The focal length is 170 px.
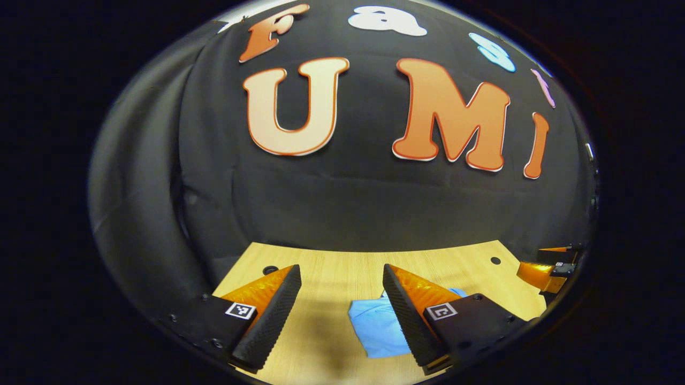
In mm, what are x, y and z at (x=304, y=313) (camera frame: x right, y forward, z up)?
(-102, 347, -353)

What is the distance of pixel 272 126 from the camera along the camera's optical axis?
0.36m

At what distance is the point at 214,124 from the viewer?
0.37 m

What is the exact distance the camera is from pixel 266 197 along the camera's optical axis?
0.46 metres

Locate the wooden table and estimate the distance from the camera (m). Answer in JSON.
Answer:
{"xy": [331, 272], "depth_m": 0.517}

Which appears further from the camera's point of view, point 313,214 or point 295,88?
point 313,214

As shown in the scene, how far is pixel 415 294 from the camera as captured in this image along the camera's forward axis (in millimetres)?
82

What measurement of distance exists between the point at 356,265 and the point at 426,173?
1.284ft

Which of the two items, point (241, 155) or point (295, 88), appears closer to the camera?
point (295, 88)

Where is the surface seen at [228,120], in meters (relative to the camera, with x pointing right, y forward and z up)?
(-0.330, 0.365, 0.252)

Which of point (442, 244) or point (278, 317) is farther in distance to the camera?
point (442, 244)

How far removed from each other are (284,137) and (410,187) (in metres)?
0.34

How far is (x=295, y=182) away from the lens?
0.43m

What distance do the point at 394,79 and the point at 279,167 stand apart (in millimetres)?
366

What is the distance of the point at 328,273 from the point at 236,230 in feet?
1.25

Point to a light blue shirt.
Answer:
(380,326)

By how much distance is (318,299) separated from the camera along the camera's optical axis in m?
0.40

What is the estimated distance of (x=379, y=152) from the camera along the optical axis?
365mm

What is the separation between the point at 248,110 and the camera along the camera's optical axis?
343 millimetres
